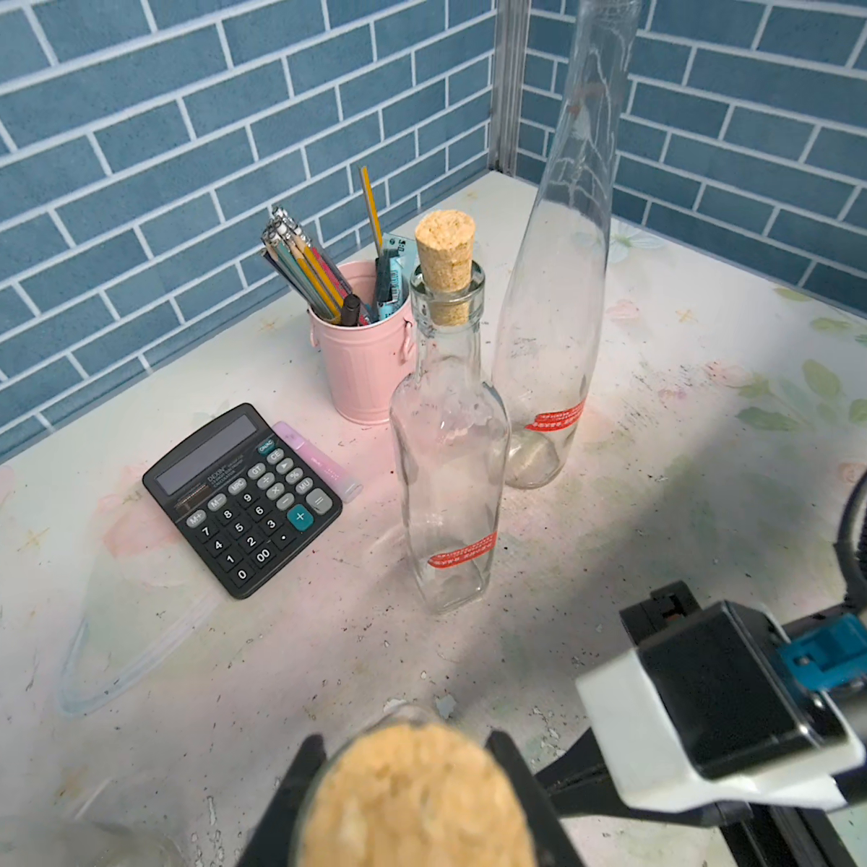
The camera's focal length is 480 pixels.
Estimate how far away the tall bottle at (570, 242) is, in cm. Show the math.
Real size ≈ 5.0 cm
Opposite edges: (523, 236), (608, 248)
Size in pixels = sqrt((608 - 523)^2 + (248 - 236)^2) = 86 px
Distance from the camera = focal length * real size / size in pixels = 480 * 5.0 / 86 = 27.9 cm
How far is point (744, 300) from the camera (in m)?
0.557
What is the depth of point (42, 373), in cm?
51.4
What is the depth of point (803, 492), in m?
0.420
